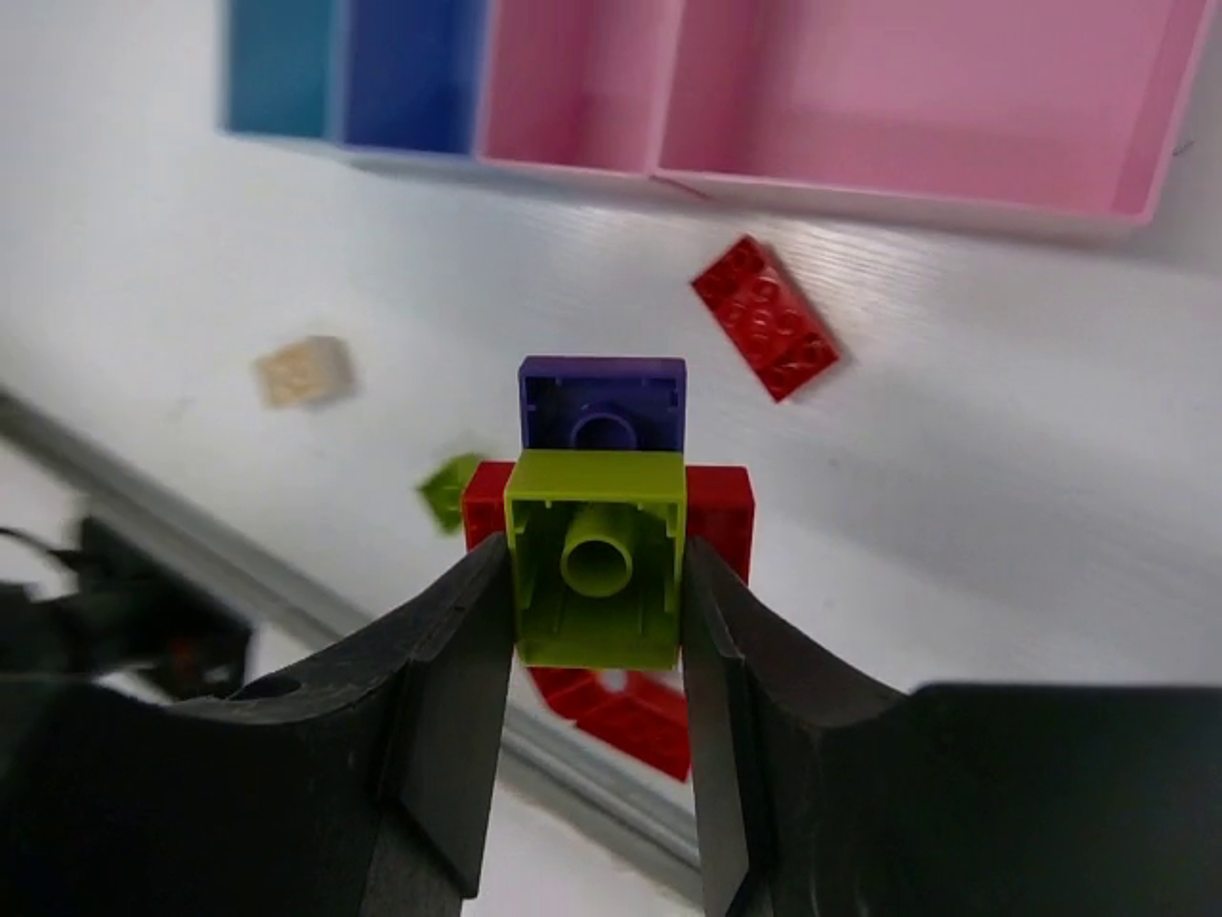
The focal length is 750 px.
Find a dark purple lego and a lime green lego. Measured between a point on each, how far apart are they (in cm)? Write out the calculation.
Dark purple lego: pixel (583, 402), depth ≈ 14.5 cm
Lime green lego: pixel (596, 520), depth ≈ 13.3 cm
Offset across the image ≈ 2.2 cm
Depth offset = 14.5 - 13.3 = 1.2 cm
Total distance = √(offset across the image² + depth offset²) = √(2.2² + 1.2²) = 2.5 cm
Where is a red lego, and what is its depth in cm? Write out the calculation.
Position in the image: (760, 310)
Edge pixels: (722, 257), (810, 377)
Size in pixels = √((810 - 722)² + (377 - 257)²) = 149 px
Actual size ≈ 6.0 cm
Distance from the camera = focal length × actual size / size in pixels = 750 × 6.0 / 149 = 30.2 cm
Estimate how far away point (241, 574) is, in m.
0.503
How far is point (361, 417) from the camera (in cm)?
43.1
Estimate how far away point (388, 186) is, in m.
0.396
